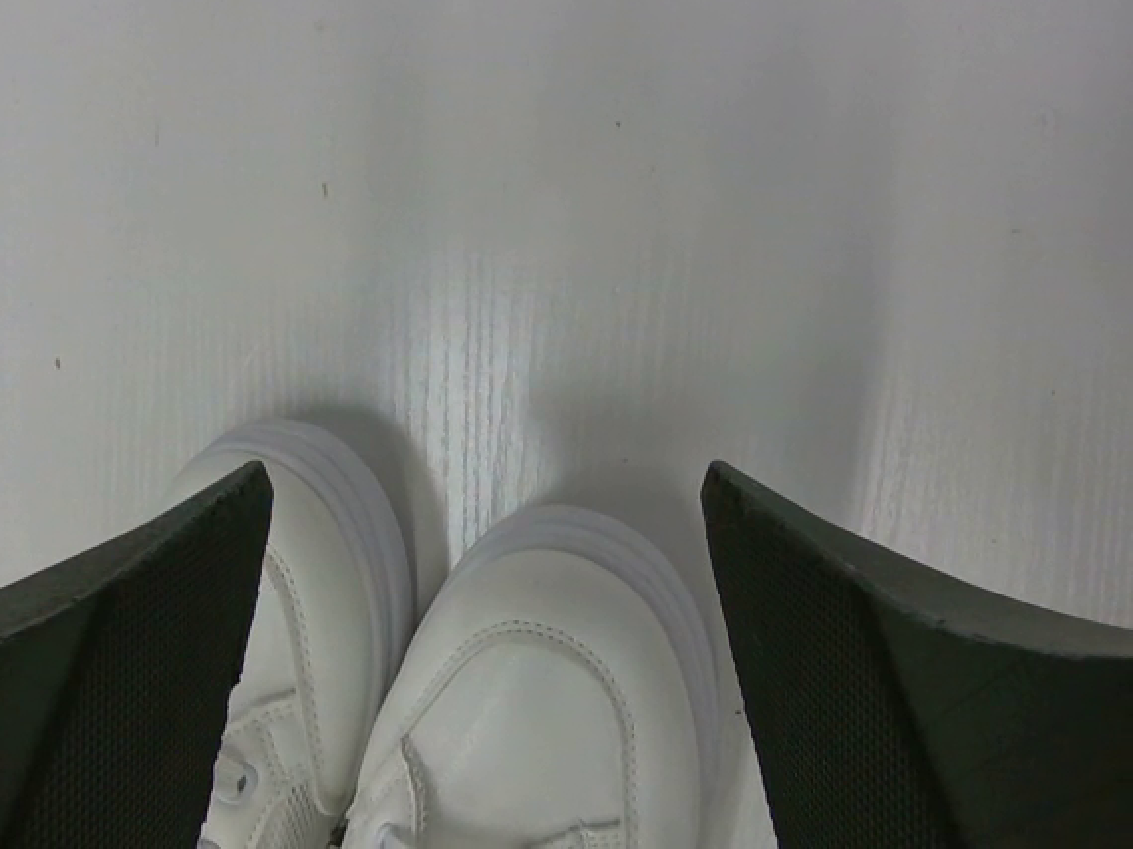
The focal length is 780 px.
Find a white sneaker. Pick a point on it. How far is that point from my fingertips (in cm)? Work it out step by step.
Where the fingertips would meet: pixel (483, 482), depth ≈ 14.9 cm
White sneaker: pixel (547, 718), depth ≈ 17.3 cm
Forward = object depth - fingertip depth = 17.3 - 14.9 = 2.4 cm
Right of the fingertips ≈ 1.4 cm
Down from the fingertips ≈ 5.6 cm
Distance = √(forward² + right² + down²) = √(2.4² + 1.4² + 5.6²) = 6.3 cm
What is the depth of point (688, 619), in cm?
19.1
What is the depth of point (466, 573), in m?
0.20
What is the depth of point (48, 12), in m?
0.26
